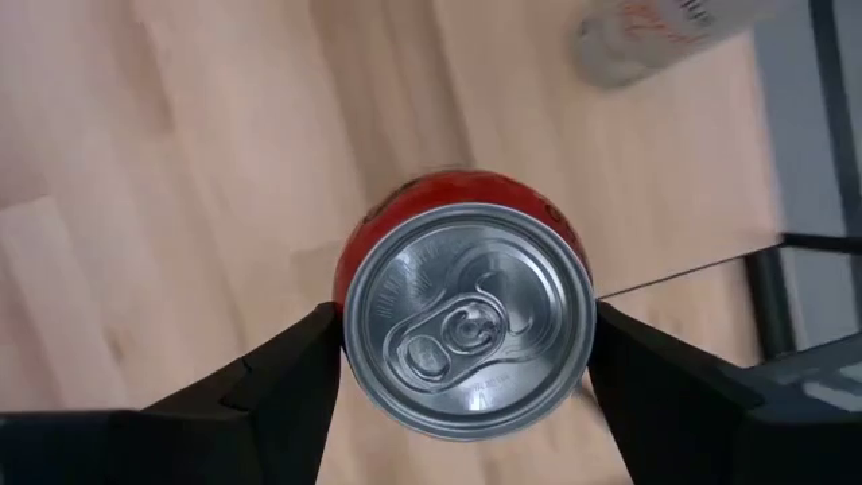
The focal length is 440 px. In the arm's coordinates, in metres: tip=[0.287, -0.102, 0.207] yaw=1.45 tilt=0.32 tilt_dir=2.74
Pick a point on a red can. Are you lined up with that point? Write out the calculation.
Red can: at (463, 313)
Going straight down, the gripper lands at: (471, 319)
Offset right in the image: about -0.004 m
Offset up in the image: about 0.005 m
Image right, in the arm's axes = (cos(yaw), sin(yaw)) = (cos(1.45), sin(1.45)) = (0.121, 0.993)
Image up, in the arm's axes = (-sin(yaw), cos(yaw)) = (-0.993, 0.121)
Move = offset right * image right + offset up * image up = -0.004 * (0.121, 0.993) + 0.005 * (-0.993, 0.121) = (-0.005, -0.003) m
New position = tip + move = (0.287, -0.102) + (-0.005, -0.003) = (0.282, -0.105) m
Distance to move = sqrt((-0.005)^2 + (-0.003)^2) = 0.006 m
Lined up (within 0.02 m)? 0.006 < 0.02, so yes
